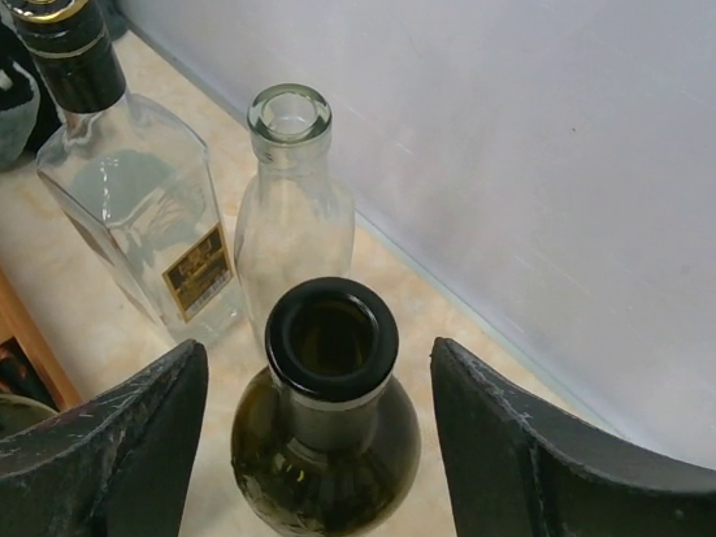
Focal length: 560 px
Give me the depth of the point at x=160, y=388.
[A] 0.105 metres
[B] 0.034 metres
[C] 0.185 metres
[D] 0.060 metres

[A]

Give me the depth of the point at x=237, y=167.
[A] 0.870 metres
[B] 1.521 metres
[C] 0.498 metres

[C]

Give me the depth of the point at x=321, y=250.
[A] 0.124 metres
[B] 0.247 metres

[B]

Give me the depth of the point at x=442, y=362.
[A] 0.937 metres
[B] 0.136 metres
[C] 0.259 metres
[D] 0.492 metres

[B]

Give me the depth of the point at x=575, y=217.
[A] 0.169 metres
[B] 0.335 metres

[B]

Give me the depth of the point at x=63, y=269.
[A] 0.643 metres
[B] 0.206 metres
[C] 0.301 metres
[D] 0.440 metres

[D]

